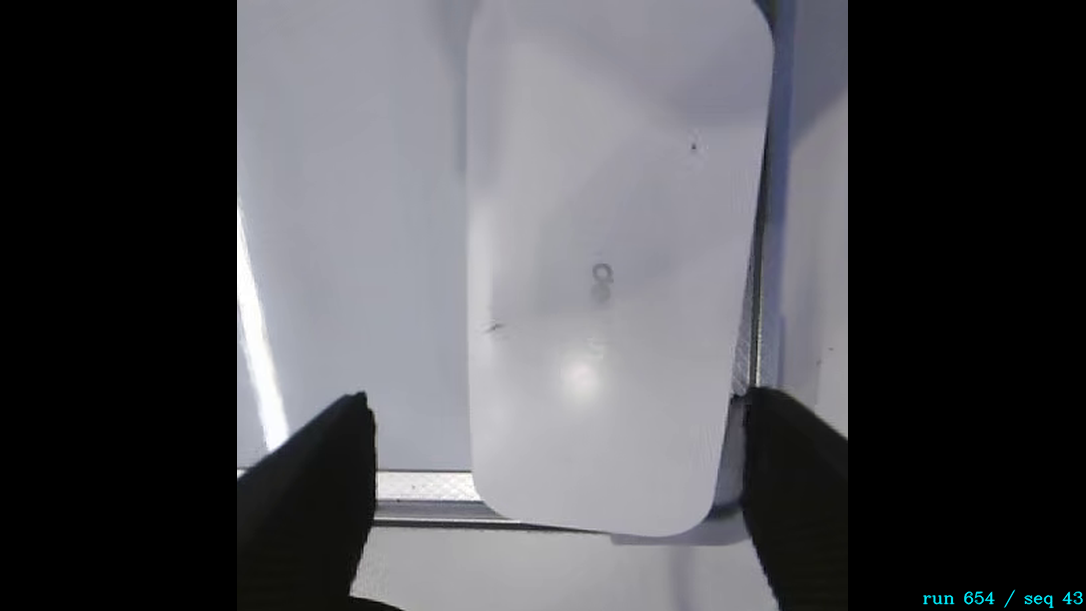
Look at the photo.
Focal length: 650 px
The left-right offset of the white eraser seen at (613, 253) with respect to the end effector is 13 mm to the right.
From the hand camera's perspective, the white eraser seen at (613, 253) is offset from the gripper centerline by 24 mm up.
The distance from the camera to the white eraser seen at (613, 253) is 139 mm.
